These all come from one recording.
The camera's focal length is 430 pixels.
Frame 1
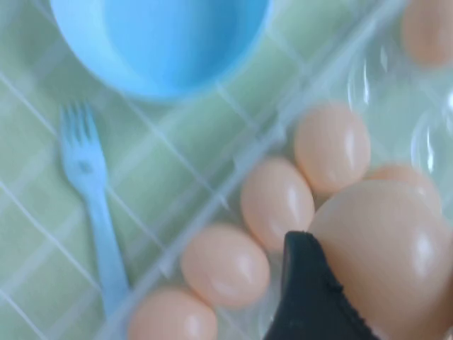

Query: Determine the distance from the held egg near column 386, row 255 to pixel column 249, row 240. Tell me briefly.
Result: My estimate is 14.6 cm.
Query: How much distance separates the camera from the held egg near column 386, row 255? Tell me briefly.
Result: The held egg near column 386, row 255 sits about 10.4 cm away.
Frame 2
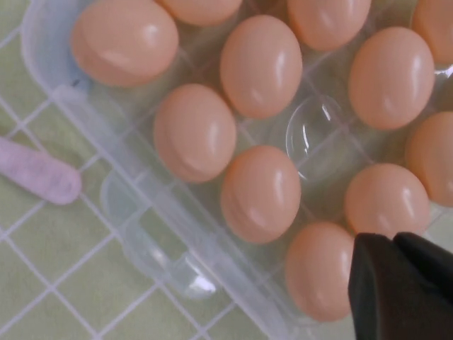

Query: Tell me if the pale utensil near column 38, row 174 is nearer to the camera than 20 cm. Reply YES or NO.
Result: NO
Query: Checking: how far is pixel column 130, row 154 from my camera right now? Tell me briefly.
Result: It's roughly 26.2 cm from the lens.
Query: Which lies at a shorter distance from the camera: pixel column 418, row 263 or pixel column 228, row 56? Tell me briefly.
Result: Pixel column 418, row 263.
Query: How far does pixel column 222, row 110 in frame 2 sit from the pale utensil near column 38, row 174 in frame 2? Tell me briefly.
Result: About 11.6 cm apart.
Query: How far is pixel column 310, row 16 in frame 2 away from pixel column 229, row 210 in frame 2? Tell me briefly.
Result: 11.1 cm or so.
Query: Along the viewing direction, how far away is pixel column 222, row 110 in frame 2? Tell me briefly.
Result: Approximately 22.7 cm.
